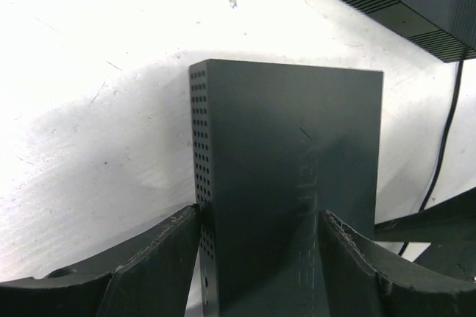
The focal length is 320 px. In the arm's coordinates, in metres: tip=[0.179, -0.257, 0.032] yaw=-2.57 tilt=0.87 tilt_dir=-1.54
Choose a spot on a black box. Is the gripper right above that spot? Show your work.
Black box: at (287, 118)
Where the gripper would land: (258, 214)
Gap right in the image ~ 0.011 m
Gap up in the image ~ 0.044 m
Image right, in the arm's axes = (cos(yaw), sin(yaw)) = (cos(-2.57), sin(-2.57)) = (-0.841, -0.541)
Image up, in the arm's axes = (-sin(yaw), cos(yaw)) = (0.541, -0.841)
Move = gap right * image right + gap up * image up = 0.011 * (-0.841, -0.541) + 0.044 * (0.541, -0.841) = (0.015, -0.043) m
Goal = tip + move = (0.179, -0.257) + (0.015, -0.043) = (0.194, -0.300) m
Length of the move = sqrt(0.015**2 + (-0.043)**2) = 0.046 m
Lined up (within 0.02 m)? 0.046 >= 0.02, so no
